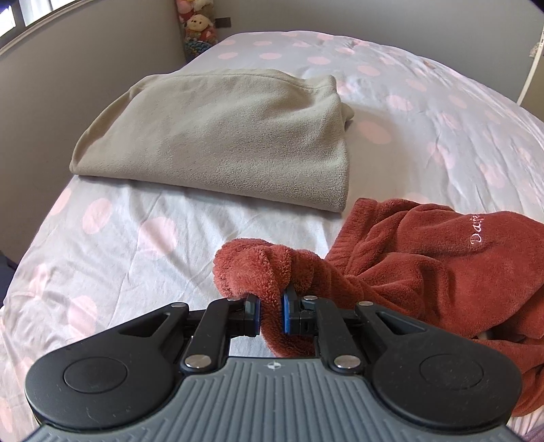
- camera depth of the folded beige fleece at column 224, row 136 (centimeters): 35
- the folded beige fleece at column 224, row 136 ↔ the rust-red fleece garment at column 425, row 265 distance (centimeters): 31
- the rust-red fleece garment at column 425, row 265 distance from lens (centimeters): 23
- pixel column 478, row 175 vs pixel column 469, row 115 nearer: pixel column 478, row 175
- estimated depth of pixel column 305, row 319 (centimeters): 10
- viewer distance to pixel column 286, row 410 (centimeters): 4
- nearer the camera, pixel column 268, row 40 or pixel column 244, row 132: pixel column 244, row 132
